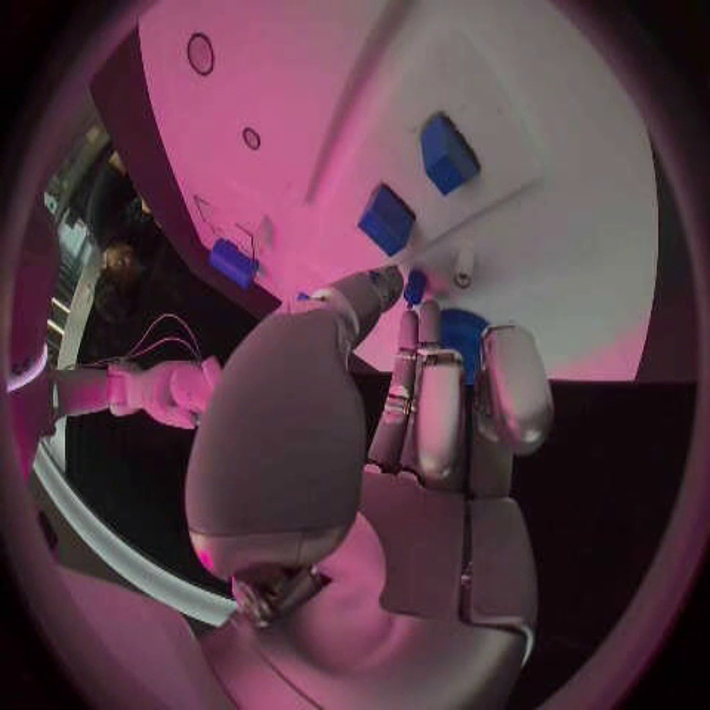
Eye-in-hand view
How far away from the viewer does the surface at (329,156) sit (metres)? 0.082 m
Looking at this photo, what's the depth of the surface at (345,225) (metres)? 0.118 m
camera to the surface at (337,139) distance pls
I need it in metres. 0.074 m
